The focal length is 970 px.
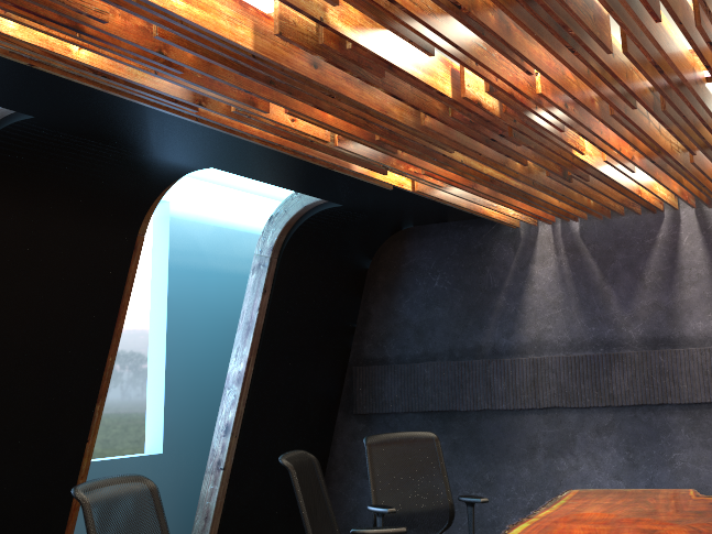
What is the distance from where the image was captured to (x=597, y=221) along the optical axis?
28.5 feet

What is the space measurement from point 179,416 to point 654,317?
14.2 ft

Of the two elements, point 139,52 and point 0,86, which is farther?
point 0,86

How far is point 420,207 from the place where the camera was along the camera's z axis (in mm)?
8496

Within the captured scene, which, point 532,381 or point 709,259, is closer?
point 709,259

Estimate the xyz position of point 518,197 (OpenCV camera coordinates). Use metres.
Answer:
(1.28, -0.54, 7.52)

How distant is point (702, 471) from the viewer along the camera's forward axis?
8071 millimetres

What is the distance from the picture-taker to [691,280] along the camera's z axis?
8224 mm

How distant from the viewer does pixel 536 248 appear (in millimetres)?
8959

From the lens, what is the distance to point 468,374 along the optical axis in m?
9.18

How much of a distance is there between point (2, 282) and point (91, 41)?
265cm

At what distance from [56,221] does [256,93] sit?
7.53 feet

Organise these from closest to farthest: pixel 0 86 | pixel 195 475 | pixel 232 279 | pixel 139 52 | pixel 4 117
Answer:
pixel 139 52, pixel 0 86, pixel 4 117, pixel 195 475, pixel 232 279

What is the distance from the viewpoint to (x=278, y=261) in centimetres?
852

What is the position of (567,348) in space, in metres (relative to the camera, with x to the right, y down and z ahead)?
(1.90, 0.73, 8.74)

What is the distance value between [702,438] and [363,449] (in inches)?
127

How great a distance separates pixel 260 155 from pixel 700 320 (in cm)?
415

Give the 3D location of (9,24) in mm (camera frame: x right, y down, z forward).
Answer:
(-1365, -955, 3829)

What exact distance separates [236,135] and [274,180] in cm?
174

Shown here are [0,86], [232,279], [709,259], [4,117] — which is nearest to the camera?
[0,86]

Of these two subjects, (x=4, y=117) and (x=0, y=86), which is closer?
(x=0, y=86)

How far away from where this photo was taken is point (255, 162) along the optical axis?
21.6 feet

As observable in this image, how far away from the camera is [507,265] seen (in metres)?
9.09
